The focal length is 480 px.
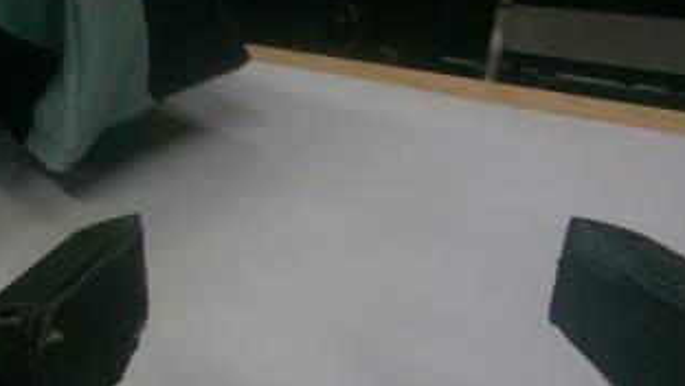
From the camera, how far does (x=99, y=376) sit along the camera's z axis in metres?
0.07

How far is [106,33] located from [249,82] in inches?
8.96

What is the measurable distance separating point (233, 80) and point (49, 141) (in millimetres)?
219

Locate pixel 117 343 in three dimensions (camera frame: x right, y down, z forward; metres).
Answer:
(-0.038, 0.025, 0.076)

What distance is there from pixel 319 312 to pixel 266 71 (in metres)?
0.33

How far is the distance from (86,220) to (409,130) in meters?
0.24

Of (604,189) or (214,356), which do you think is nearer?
(214,356)

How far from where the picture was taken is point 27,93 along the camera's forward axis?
0.29 meters

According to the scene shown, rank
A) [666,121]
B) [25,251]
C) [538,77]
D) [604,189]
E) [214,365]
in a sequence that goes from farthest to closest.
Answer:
[538,77], [666,121], [604,189], [25,251], [214,365]

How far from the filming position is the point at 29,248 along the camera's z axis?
0.26m

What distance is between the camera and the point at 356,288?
24.3 centimetres

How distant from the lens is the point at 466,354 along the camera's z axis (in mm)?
212

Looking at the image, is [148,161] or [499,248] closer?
[499,248]

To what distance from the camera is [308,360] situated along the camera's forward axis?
207 millimetres

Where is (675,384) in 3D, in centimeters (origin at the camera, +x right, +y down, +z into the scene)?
(4.7, 2.8, 7.1)

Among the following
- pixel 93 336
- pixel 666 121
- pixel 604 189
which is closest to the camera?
pixel 93 336

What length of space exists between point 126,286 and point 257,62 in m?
0.46

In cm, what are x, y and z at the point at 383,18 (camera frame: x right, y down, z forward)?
(15.9, -70.7, 199.0)

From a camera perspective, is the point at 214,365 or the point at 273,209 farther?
the point at 273,209

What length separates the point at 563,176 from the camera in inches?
12.99

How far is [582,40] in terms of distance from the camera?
165.2 cm

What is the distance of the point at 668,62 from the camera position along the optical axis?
1.57 m

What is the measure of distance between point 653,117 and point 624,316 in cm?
44.3
